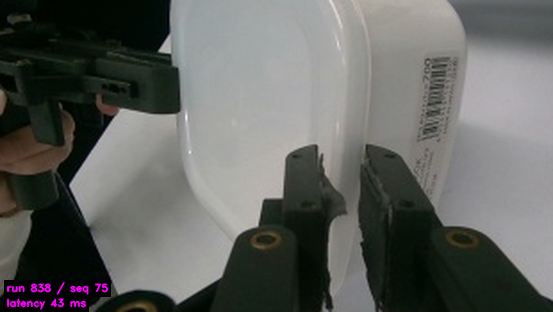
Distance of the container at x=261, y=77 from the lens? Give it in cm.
Roughly 14.9 centimetres
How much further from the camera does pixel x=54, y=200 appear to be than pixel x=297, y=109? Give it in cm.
Roughly 14.3 centimetres
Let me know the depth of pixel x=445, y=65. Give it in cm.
Roughly 13.0 centimetres
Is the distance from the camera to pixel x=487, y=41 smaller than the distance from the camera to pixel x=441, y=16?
No
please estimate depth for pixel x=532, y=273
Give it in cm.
Roughly 13.7 centimetres
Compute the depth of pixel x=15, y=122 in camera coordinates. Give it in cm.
Roughly 23.3 centimetres
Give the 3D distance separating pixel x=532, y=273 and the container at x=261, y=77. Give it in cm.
Roughly 12.6 centimetres
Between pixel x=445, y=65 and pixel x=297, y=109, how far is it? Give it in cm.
Roughly 5.5 centimetres
